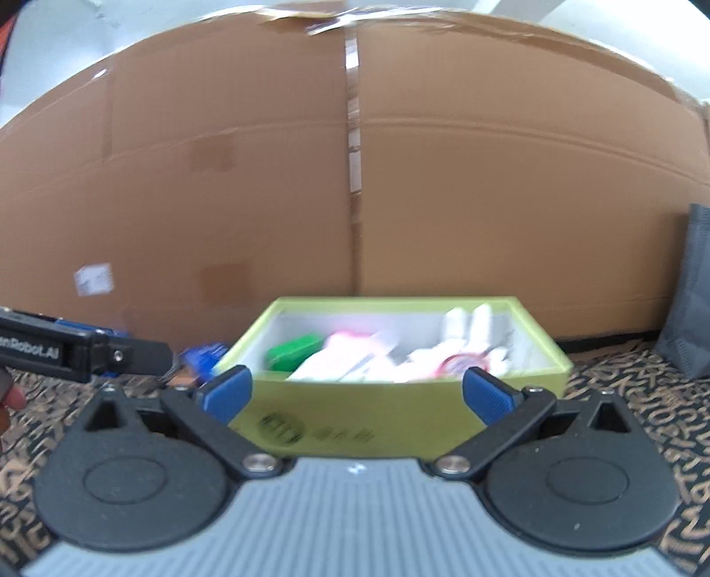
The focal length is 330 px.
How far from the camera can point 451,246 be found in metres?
0.358

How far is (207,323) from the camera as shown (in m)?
0.389

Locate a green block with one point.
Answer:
[293,351]

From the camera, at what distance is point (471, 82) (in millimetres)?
305

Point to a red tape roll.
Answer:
(463, 363)

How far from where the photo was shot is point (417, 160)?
0.333 m

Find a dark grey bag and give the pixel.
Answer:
(687, 297)

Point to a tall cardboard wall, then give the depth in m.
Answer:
(355, 177), 0.341 m

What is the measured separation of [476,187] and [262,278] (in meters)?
0.268

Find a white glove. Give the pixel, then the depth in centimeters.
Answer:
[481,330], 34.5 centimeters

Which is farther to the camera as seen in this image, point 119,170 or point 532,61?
point 119,170

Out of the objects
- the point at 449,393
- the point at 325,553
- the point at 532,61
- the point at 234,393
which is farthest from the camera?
the point at 532,61

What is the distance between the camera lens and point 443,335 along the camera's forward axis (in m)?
0.356

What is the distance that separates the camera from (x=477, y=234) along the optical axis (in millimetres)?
354

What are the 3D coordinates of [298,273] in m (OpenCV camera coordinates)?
(-0.066, -0.014, 0.376)

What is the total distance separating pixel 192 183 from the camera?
34.2 centimetres

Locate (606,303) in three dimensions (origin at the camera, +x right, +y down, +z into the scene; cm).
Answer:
(36.1, 2.5, 37.3)

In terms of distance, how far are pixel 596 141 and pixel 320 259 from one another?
1.287ft

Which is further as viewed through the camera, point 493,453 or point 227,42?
point 227,42

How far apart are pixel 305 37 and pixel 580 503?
42.7cm

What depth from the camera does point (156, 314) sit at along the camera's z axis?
38.5 cm

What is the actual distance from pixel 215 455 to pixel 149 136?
41.7 centimetres

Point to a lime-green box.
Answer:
(399,421)
